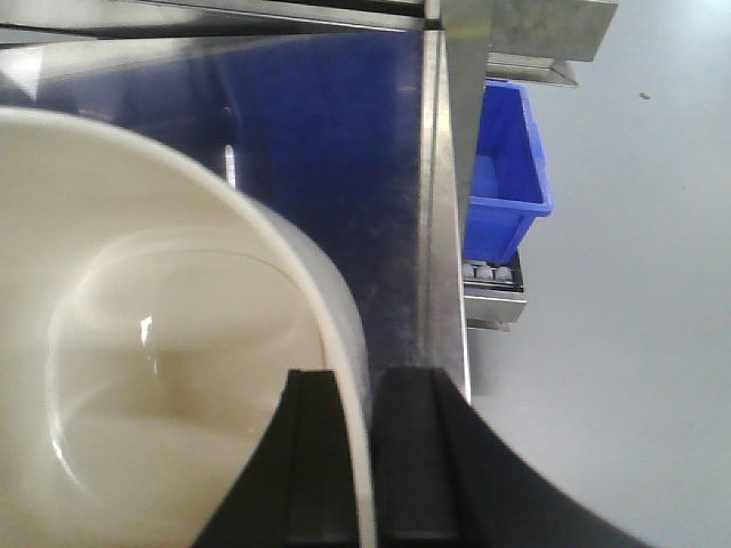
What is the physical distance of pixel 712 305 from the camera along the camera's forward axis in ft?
3.805

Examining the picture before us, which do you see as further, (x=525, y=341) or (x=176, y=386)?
(x=525, y=341)

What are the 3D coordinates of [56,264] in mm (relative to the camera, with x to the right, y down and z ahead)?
(-91, 3, 169)

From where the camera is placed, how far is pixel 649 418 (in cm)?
103.8

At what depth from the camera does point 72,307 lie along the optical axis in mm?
176

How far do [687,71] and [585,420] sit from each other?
1400 millimetres

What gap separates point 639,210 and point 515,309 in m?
0.524

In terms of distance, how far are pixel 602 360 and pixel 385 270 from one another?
914 millimetres

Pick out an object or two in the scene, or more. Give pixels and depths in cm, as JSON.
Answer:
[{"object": "white bin", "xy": [147, 308], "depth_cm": 17.8}]

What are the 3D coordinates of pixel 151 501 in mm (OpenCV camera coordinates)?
(-63, 73, 169)

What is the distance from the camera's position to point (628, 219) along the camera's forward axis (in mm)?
1317

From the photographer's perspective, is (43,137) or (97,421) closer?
(43,137)

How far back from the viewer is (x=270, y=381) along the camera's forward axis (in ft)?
0.564

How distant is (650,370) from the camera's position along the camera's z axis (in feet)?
3.577

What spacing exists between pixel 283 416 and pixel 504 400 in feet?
3.470

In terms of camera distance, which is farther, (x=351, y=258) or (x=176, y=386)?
(x=351, y=258)

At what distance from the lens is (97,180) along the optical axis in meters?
0.142

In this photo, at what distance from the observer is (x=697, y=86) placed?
5.975ft
